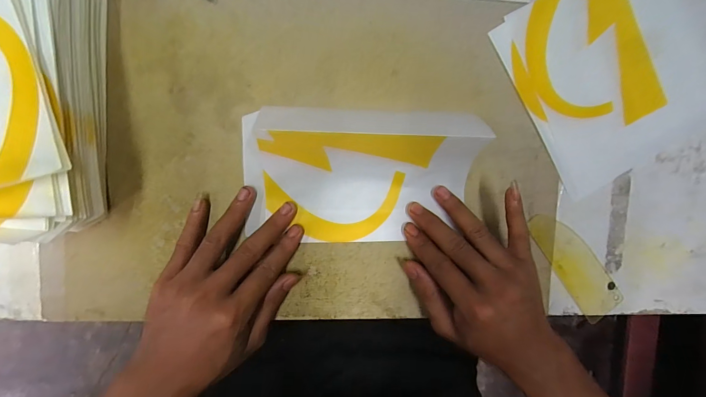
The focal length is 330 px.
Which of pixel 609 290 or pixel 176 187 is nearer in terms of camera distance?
pixel 176 187

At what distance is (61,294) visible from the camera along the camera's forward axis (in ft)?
0.895

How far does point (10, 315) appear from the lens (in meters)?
0.270

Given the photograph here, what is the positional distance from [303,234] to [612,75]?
0.314 metres

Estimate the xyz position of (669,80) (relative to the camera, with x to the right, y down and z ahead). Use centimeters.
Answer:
(29.9, -11.1, 31.0)

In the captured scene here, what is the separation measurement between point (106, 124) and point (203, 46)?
9.8cm

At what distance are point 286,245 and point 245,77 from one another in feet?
0.463

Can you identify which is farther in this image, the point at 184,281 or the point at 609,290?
the point at 609,290

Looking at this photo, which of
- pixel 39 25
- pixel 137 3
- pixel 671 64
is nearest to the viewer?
pixel 39 25

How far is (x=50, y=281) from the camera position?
10.61 inches

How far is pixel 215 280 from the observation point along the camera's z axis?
0.239 meters

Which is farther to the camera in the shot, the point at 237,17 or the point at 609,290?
the point at 609,290

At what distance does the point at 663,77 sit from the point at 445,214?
0.832ft

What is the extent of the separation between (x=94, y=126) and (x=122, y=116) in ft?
0.086

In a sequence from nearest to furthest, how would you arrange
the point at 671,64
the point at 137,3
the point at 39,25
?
the point at 39,25 → the point at 137,3 → the point at 671,64

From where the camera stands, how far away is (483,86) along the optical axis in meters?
0.288

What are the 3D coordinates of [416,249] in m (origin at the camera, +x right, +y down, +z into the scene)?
(0.054, 0.043, 0.278)

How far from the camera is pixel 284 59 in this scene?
0.882 ft

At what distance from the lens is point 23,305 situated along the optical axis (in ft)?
0.890

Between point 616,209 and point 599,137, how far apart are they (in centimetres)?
7.2

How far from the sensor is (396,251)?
29.1 cm

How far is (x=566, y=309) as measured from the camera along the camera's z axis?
0.314 meters

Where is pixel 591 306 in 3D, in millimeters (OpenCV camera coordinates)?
(230, 104, 317)
